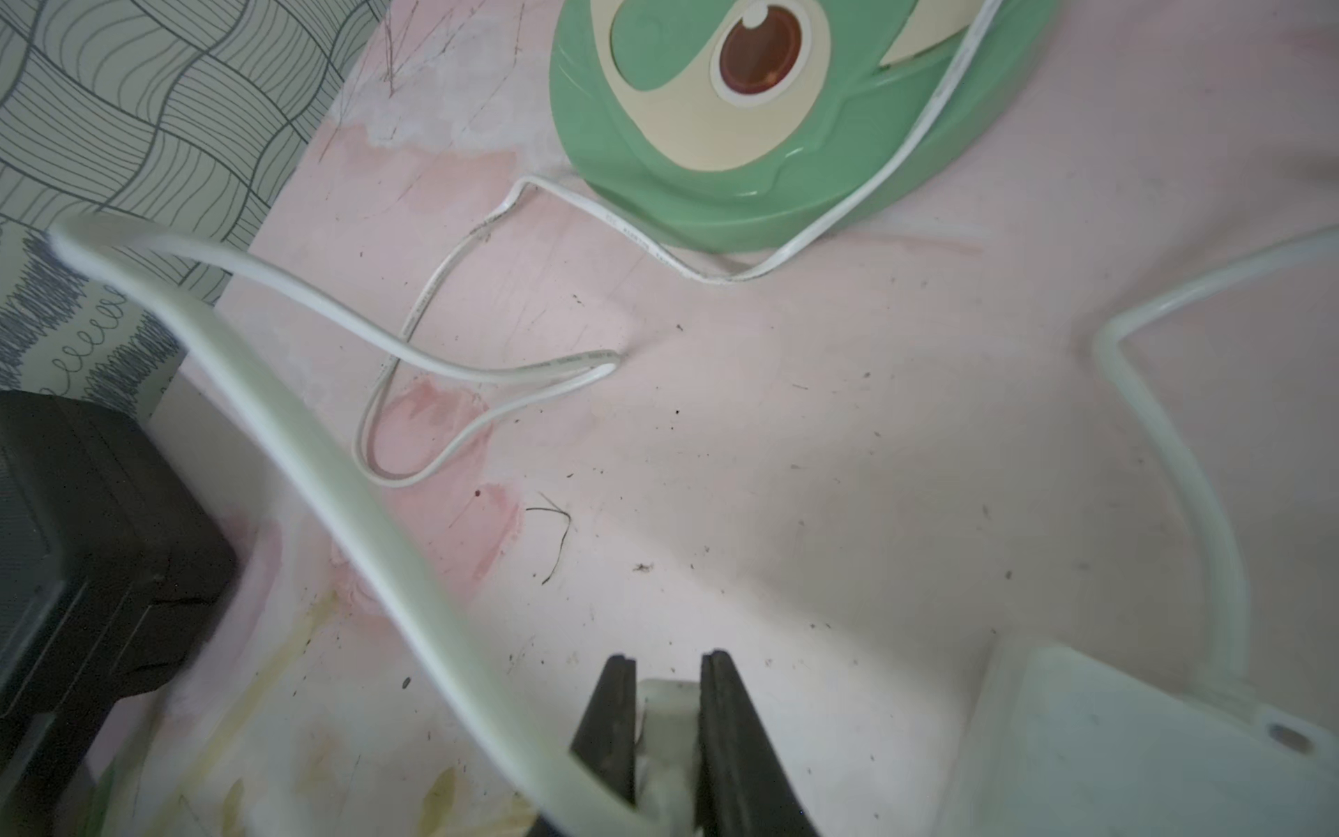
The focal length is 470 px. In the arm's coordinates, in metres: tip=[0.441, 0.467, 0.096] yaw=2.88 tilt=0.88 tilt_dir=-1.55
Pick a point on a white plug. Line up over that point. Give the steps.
White plug: pixel (663, 724)
Where the gripper would land: (665, 680)
Offset right in the picture ≈ 0.005 m
Offset up in the picture ≈ -0.004 m
Picture right, in the arm's axes = (cos(yaw), sin(yaw)) = (cos(2.88), sin(2.88)) = (-0.966, 0.259)
Picture up, in the arm's axes = (-sin(yaw), cos(yaw)) = (-0.259, -0.966)
Move = offset right × picture right + offset up × picture up = 0.005 × (-0.966, 0.259) + (-0.004) × (-0.259, -0.966) = (-0.004, 0.005) m
Target = tip + move = (0.441, 0.467) + (-0.004, 0.005) = (0.437, 0.472) m
Distance to move = √((-0.004)² + 0.005²) = 0.006 m
Lined up to begin with (within 0.02 m)? 0.006 < 0.02, so yes
